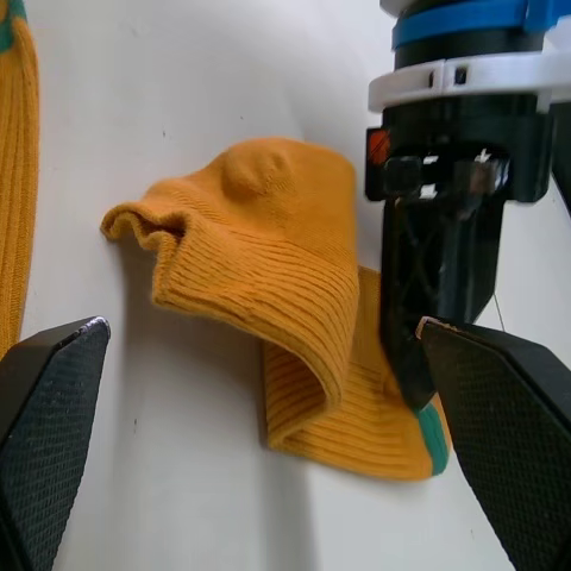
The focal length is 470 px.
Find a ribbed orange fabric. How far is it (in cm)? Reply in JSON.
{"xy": [250, 234], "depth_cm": 13.7}
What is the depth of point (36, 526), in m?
0.065
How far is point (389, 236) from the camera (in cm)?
16.7
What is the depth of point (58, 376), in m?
0.075
